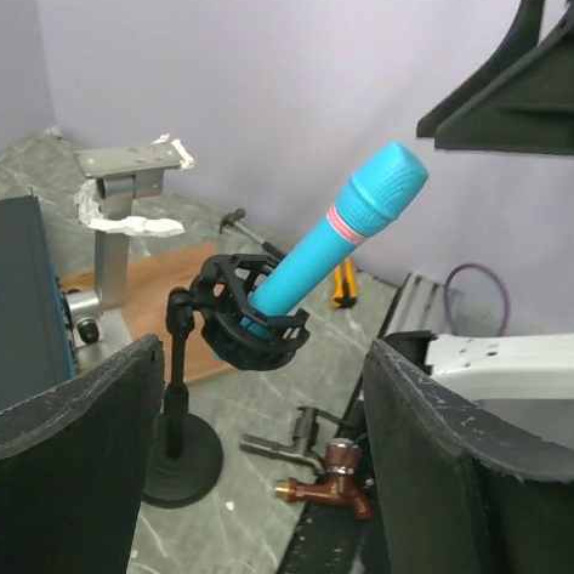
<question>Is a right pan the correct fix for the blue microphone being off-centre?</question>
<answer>yes</answer>
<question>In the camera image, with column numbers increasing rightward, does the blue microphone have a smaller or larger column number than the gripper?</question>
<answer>larger</answer>
